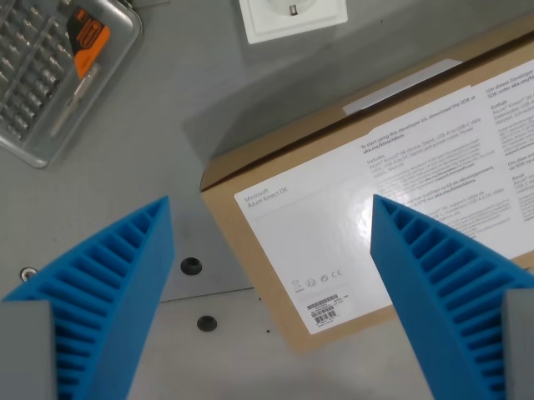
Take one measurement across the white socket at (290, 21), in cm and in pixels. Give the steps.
Physical size ≈ 6.0 cm
Edges: (244, 21), (345, 21)
Size in pixels = 345 - 244 = 101 px
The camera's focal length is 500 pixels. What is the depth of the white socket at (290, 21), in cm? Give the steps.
Distance = focal length · physical size / size in pixels = 500 · 6.0 / 101 = 29.7 cm
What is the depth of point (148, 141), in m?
0.382
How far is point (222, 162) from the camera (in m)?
0.363
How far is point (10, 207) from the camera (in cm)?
40.2
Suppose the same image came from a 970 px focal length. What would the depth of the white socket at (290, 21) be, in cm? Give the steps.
Distance = focal length · physical size / size in pixels = 970 · 6.0 / 101 = 57.6 cm
